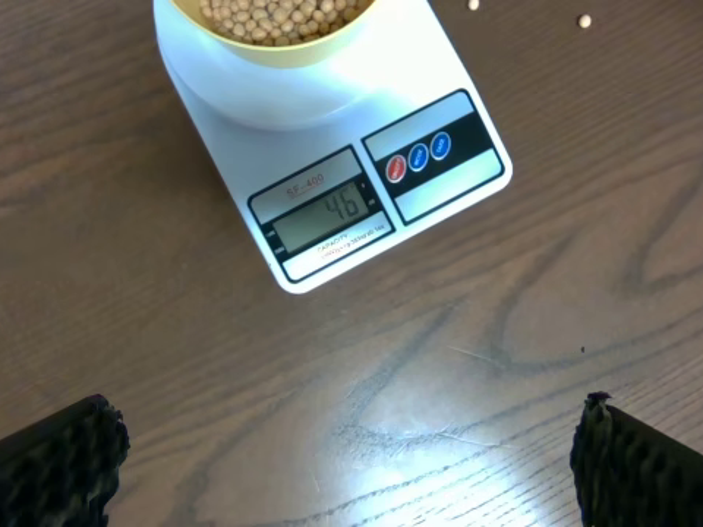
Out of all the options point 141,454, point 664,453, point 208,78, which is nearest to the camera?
point 664,453

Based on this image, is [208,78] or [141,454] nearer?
[208,78]

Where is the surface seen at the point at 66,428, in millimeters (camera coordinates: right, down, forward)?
(-49, 28, 81)

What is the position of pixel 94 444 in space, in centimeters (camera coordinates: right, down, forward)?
(-4.8, 3.4, 8.9)

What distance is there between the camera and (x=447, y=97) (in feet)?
0.89

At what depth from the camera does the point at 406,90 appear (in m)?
0.27

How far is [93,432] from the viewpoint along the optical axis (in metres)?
0.09

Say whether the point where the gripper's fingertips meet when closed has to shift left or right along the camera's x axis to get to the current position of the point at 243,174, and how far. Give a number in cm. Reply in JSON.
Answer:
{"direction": "left", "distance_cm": 6.0}

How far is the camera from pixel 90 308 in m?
0.28

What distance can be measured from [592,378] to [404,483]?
0.420ft

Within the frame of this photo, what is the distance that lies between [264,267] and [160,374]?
3.47 inches

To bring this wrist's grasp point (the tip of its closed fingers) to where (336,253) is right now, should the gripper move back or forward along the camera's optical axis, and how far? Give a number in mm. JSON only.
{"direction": "forward", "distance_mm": 175}

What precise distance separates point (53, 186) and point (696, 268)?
0.40 metres

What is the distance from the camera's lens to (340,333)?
28.3cm

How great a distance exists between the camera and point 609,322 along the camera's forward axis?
0.28 metres

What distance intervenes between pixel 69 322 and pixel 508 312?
26.3cm

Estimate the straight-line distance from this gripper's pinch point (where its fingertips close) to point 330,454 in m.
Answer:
0.20

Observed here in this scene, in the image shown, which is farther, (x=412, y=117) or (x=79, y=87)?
(x=79, y=87)

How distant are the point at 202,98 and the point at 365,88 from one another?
8.9 centimetres

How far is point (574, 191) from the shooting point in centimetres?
28.9

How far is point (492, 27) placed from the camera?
0.29 m

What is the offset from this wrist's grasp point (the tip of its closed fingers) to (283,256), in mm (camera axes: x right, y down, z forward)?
(-38, -38, 174)

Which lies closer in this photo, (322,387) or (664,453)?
(664,453)

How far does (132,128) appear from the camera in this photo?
29.1 centimetres

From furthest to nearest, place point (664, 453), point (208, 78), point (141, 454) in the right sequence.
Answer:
point (141, 454), point (208, 78), point (664, 453)

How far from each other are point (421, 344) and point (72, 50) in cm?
28.2

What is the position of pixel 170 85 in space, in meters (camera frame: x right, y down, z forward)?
(-0.112, -0.110, 0.293)
